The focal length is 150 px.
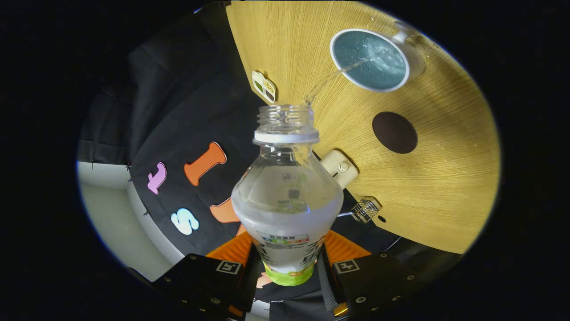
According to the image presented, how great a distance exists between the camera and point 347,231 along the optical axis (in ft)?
2.39

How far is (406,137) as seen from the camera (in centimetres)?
20.3

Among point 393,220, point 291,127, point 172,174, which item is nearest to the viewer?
point 291,127

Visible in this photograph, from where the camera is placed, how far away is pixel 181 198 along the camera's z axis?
27.59 inches

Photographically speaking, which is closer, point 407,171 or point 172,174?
point 407,171

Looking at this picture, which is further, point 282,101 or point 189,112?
point 189,112

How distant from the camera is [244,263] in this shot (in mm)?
77

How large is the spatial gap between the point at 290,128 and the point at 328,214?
53mm

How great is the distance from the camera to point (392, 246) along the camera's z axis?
67.9 centimetres

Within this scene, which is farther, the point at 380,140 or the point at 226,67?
the point at 226,67

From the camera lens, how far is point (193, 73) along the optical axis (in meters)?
0.70

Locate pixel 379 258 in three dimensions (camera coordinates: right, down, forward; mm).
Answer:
(61, 71, 65)

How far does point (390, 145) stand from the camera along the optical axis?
257 millimetres

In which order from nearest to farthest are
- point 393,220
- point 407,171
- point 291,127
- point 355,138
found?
1. point 291,127
2. point 407,171
3. point 355,138
4. point 393,220

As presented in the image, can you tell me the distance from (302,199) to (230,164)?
72.9 cm

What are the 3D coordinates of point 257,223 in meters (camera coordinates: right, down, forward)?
(-0.016, 0.032, 0.066)

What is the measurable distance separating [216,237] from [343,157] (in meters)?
0.83

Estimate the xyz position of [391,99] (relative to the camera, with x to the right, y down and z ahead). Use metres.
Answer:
(0.170, -0.127, 0.174)

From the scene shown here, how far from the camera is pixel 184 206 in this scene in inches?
27.48

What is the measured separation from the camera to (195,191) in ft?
2.32

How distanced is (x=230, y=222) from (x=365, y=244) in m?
0.86

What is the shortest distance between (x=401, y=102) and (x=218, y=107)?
2.902 ft

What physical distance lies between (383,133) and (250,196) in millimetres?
296
